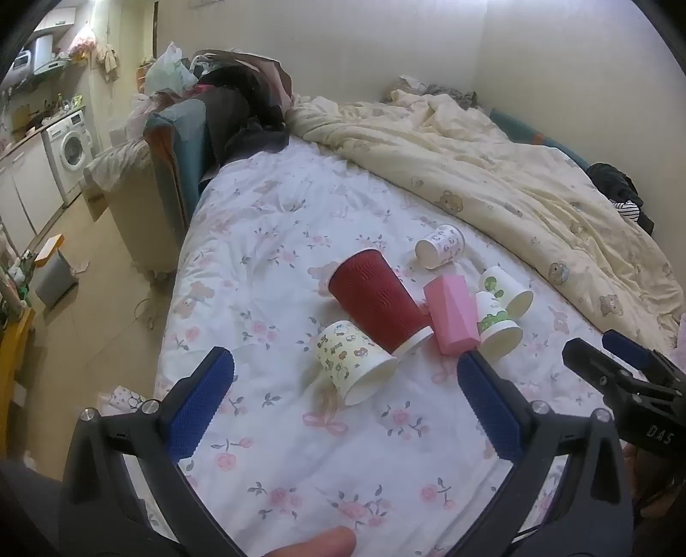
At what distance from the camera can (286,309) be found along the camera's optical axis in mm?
343

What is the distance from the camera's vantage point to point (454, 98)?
1.243 meters

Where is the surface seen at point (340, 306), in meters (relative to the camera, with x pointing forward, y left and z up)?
(0.360, 0.006, -0.043)

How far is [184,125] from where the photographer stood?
1.211ft

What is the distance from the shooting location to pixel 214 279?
348mm

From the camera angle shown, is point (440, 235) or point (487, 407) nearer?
point (487, 407)

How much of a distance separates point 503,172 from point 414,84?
0.985m

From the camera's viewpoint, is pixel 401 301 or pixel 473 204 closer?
pixel 401 301

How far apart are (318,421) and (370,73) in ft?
5.446

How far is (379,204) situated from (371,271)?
0.974 feet

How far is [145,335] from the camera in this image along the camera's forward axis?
0.748 meters

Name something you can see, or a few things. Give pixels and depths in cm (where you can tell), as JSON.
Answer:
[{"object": "flowered bedsheet", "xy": [300, 450], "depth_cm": 21.7}, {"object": "washing machine", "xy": [71, 150]}, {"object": "tall red ribbed cup", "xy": [380, 302], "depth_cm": 30.2}, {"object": "pink faceted cup", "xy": [452, 315], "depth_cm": 30.9}, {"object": "bin", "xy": [54, 277]}, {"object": "small cartoon-print cup", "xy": [354, 362], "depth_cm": 23.7}]

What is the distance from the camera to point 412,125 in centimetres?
100.5

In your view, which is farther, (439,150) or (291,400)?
(439,150)

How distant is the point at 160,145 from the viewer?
1.152ft

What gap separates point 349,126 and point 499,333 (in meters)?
0.711

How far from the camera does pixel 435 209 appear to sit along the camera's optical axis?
1.894ft

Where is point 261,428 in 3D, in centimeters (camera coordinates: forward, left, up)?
(22.8, 8.5, -15.7)
